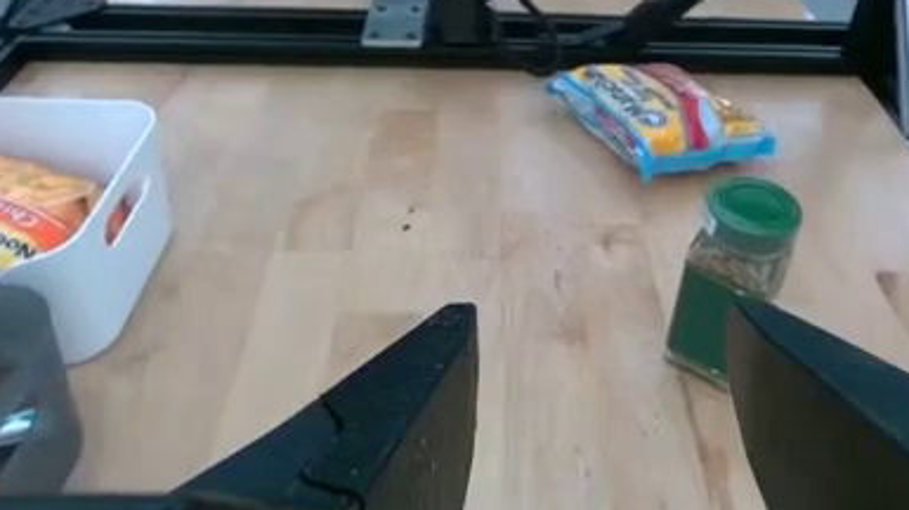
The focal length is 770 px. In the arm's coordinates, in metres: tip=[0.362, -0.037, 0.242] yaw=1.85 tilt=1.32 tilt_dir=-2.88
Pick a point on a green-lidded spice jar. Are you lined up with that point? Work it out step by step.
Green-lidded spice jar: at (751, 211)
Going straight down, the gripper lands: below the picture
Offset right in the picture ≈ 0.101 m
Offset up in the picture ≈ 0.207 m
Picture right, in the arm's axes = (cos(yaw), sin(yaw)) = (cos(1.85), sin(1.85)) = (-0.276, 0.961)
Picture up, in the arm's axes = (-sin(yaw), cos(yaw)) = (-0.961, -0.276)
Move = offset right × picture right + offset up × picture up = 0.101 × (-0.276, 0.961) + 0.207 × (-0.961, -0.276) = (-0.227, 0.040) m
New position = tip + move = (0.362, -0.037) + (-0.227, 0.040) = (0.135, 0.003) m
Length of the move = √((-0.227)² + 0.040²) = 0.230 m
Lined up (within 0.02 m)? 0.230 ≥ 0.02, so no
